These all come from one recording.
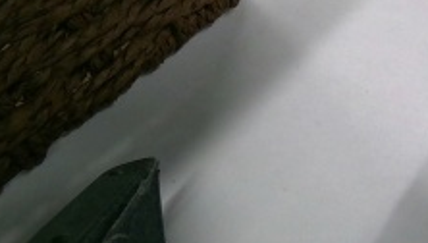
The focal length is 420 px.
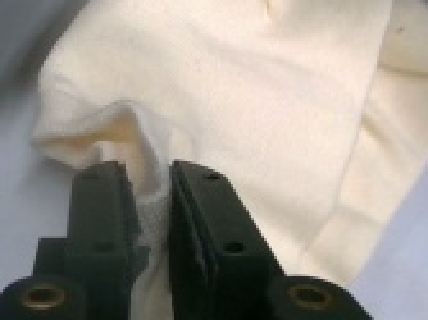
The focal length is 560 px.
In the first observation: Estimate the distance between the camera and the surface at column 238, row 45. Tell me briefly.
It's about 13.5 cm away.

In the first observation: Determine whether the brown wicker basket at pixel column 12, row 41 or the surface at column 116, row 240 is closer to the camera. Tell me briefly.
The surface at column 116, row 240 is in front.

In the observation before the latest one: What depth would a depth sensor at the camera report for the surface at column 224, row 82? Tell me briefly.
12.8 cm or so.

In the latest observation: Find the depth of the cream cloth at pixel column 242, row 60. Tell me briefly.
Looks like 13.2 cm.

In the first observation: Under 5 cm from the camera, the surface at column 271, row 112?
no

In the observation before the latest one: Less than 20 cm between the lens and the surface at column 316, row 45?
yes

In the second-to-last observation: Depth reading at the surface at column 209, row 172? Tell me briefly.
About 11.1 cm.

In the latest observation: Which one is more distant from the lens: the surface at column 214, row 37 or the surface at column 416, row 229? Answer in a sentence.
The surface at column 416, row 229 is the more distant one.

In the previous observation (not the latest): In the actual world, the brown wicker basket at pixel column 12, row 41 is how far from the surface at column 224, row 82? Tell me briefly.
It's about 5.5 cm.

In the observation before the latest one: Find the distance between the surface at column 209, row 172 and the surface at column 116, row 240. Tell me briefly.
I get 4.3 cm.

